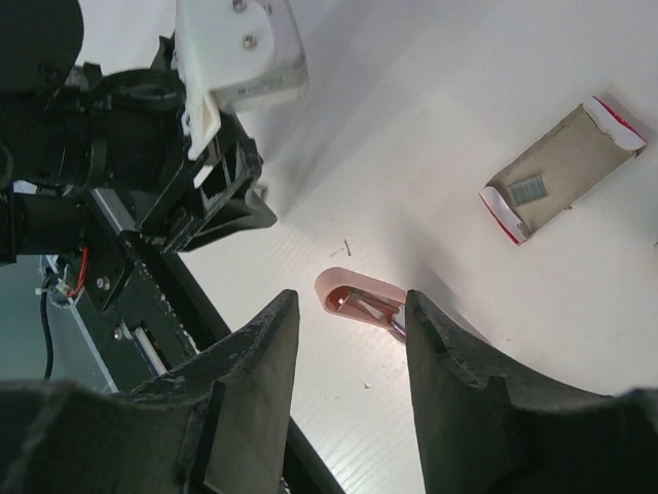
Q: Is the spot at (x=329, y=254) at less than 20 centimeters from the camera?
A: No.
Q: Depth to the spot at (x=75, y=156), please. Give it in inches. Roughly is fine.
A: That's 8 inches.
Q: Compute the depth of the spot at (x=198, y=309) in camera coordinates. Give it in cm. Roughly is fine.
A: Looks like 40 centimeters.
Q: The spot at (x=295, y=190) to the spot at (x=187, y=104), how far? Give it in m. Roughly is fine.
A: 0.14 meters
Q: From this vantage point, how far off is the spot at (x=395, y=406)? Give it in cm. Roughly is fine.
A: Approximately 29 centimeters.
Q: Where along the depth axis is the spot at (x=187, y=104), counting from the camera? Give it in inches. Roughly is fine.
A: Looks like 8 inches.
